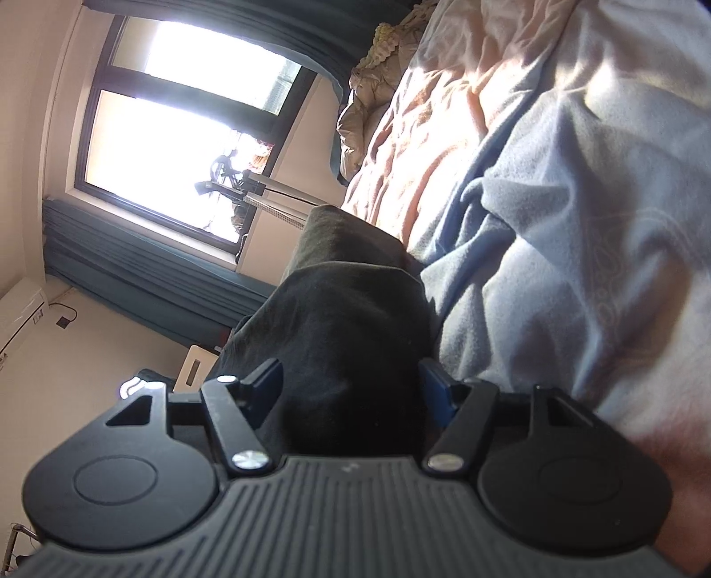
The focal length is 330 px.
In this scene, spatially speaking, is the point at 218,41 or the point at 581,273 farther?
the point at 218,41

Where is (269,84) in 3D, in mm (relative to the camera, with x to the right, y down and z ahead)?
(-422, -1083, 1517)

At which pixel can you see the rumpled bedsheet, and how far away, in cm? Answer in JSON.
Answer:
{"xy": [555, 200], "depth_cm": 10.4}

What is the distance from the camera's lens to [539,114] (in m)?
0.142

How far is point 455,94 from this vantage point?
274 millimetres

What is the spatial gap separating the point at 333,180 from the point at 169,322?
145.9 centimetres

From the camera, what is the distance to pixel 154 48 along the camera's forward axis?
51.51 inches

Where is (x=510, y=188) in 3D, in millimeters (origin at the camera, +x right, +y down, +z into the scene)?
(72, -43, 129)

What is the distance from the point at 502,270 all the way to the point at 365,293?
0.080m

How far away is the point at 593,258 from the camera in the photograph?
0.273ft

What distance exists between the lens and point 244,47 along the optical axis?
1.373 metres

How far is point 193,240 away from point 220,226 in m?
0.195

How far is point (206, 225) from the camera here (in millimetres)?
2008

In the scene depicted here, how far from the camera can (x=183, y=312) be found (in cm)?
201.0

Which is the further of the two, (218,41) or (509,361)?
(218,41)

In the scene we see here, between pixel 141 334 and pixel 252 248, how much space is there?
1.071m

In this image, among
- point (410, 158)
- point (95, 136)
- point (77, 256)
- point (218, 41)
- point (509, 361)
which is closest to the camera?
point (509, 361)

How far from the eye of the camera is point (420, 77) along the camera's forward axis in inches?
15.08
